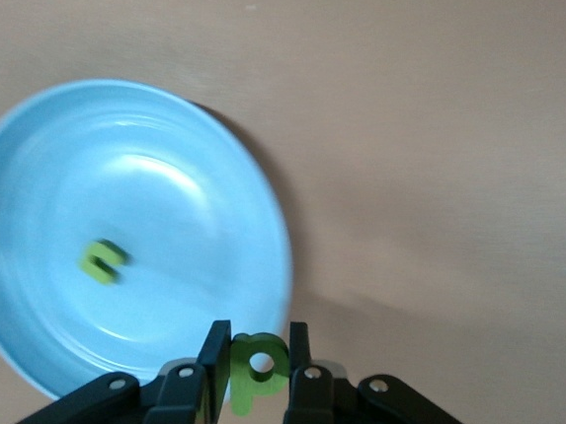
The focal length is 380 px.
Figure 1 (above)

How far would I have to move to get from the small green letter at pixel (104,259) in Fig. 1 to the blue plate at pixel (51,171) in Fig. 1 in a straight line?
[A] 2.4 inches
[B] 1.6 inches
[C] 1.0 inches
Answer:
A
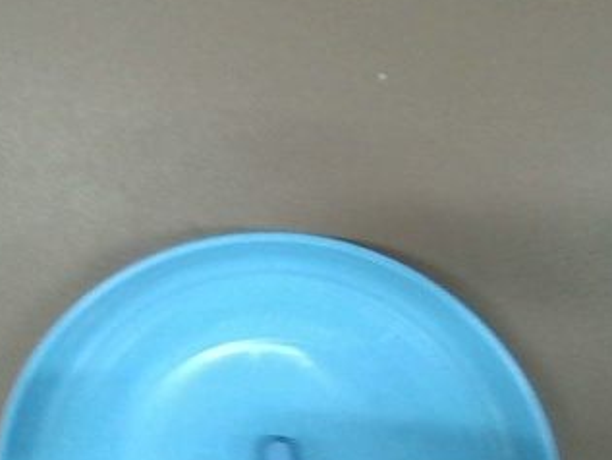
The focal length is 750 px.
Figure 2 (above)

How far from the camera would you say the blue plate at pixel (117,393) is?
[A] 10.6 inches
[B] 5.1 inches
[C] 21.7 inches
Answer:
A
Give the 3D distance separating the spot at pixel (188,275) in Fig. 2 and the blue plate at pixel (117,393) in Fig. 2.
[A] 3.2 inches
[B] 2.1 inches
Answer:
B
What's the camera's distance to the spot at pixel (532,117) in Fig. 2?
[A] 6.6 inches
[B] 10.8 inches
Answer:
B
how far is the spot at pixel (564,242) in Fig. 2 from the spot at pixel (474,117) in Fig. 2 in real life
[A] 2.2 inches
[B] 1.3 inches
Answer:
A
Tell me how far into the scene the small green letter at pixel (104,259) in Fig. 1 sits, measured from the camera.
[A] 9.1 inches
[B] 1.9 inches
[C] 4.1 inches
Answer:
A
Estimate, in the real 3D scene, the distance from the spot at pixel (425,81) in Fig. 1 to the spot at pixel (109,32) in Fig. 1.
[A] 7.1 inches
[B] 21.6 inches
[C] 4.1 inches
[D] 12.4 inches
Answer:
A
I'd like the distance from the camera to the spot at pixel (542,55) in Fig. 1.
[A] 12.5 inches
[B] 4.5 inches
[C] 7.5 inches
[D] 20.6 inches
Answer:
C
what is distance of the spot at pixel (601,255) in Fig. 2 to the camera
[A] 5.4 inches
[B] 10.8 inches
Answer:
B
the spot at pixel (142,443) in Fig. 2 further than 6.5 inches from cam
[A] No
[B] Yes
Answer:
B
